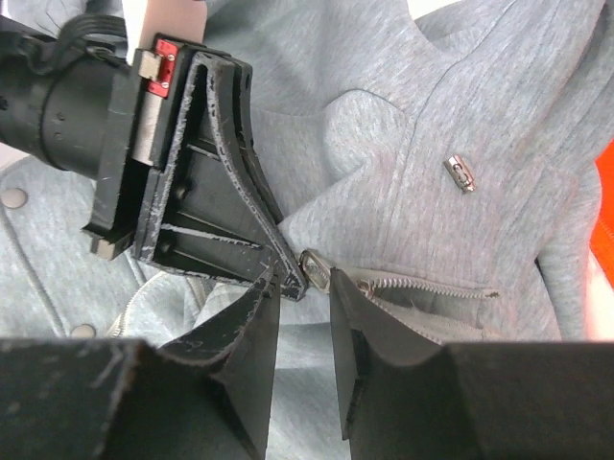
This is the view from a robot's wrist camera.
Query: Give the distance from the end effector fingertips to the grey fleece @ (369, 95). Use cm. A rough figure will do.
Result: 12 centimetres
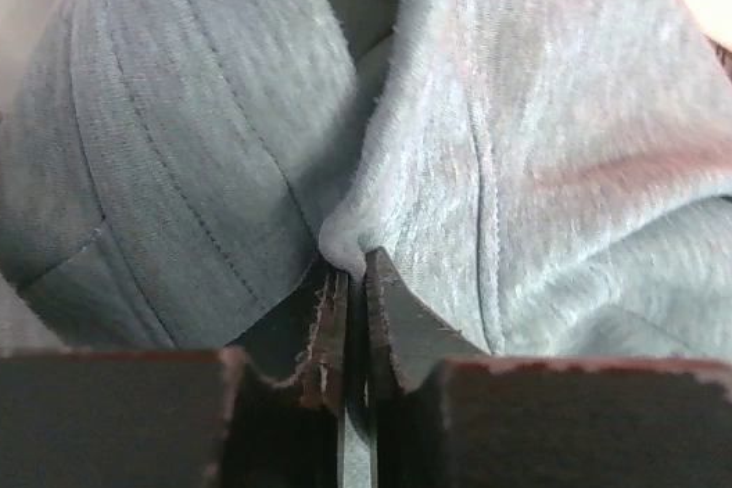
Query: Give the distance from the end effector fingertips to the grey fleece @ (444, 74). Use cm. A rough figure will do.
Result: 5 centimetres
